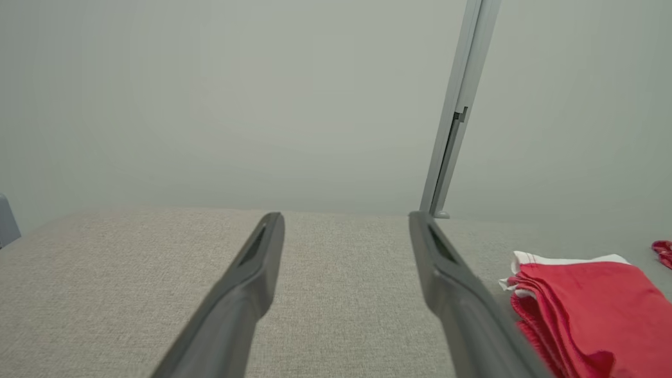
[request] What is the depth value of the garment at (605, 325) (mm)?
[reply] 222 millimetres, roughly.
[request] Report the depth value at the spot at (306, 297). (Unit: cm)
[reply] Its depth is about 28.7 centimetres.
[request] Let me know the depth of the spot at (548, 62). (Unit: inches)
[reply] The camera is 26.3 inches from the spot at (548, 62).
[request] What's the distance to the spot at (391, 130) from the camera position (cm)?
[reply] 70.0 centimetres from the camera.
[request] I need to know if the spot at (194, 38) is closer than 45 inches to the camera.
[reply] Yes
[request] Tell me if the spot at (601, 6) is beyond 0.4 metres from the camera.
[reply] Yes
